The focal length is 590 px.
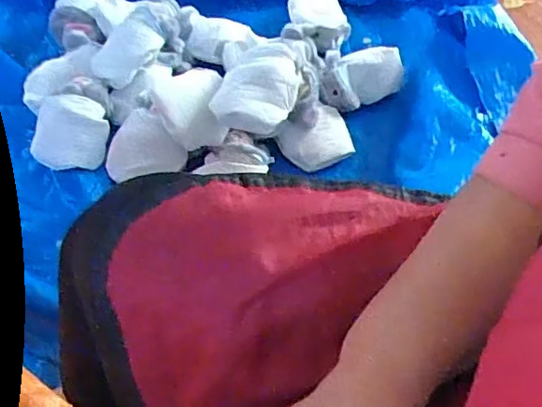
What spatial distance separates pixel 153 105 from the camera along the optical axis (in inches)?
36.01

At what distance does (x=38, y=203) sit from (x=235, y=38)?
0.445 metres

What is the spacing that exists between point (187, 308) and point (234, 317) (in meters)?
0.030

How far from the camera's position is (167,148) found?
904mm

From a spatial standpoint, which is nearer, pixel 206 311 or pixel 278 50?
pixel 206 311

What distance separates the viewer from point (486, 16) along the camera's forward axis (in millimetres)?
1063

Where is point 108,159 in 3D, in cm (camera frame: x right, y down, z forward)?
(-25.7, -7.0, 92.9)

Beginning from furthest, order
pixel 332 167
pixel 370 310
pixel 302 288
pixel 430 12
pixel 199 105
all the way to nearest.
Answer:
1. pixel 430 12
2. pixel 332 167
3. pixel 199 105
4. pixel 302 288
5. pixel 370 310

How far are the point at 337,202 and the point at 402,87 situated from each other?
2.382 ft

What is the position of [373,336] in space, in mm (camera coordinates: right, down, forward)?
(52, 67, 297)

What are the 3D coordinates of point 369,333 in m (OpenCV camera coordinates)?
(0.050, 0.066, 0.299)

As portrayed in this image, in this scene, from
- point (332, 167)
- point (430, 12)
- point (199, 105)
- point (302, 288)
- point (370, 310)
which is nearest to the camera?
point (370, 310)

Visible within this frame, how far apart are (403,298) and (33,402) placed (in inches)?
18.82

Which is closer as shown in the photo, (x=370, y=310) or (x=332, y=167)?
(x=370, y=310)

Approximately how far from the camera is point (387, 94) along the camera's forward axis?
3.477 feet

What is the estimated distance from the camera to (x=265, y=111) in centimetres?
86.6

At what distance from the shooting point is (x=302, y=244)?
361 mm

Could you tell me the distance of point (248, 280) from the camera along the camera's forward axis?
34.9cm

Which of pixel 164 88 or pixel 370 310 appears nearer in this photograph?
pixel 370 310

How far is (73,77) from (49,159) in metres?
0.144

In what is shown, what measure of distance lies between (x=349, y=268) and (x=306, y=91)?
0.645m

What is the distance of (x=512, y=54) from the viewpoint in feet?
3.467

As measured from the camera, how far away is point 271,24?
4.060 ft
